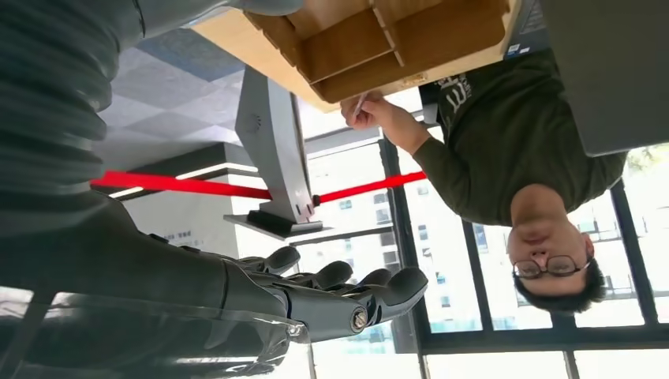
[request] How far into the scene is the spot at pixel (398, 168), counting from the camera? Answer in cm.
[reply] 397.9 centimetres
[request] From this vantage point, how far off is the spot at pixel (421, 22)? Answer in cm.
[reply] 32.8 centimetres
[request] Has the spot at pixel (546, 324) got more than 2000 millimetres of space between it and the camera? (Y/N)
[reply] Y
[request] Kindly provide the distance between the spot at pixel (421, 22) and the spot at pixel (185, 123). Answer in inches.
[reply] 108.0 inches
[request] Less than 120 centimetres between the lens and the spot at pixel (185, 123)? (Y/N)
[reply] N
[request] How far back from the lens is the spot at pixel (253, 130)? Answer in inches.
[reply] 57.7 inches
